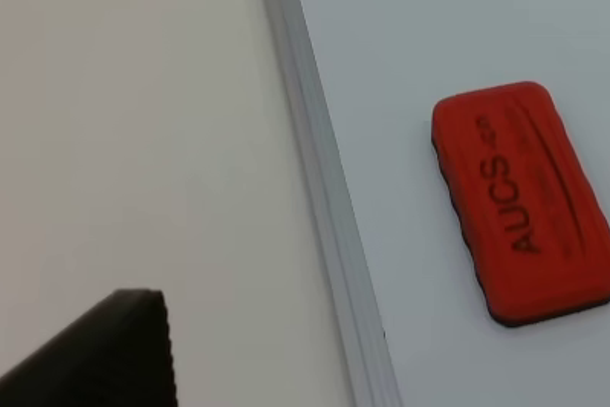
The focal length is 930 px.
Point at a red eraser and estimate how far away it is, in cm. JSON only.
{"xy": [534, 227], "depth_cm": 39.0}
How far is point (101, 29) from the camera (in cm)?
48.0
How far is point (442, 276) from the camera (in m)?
0.393
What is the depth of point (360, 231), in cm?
40.7
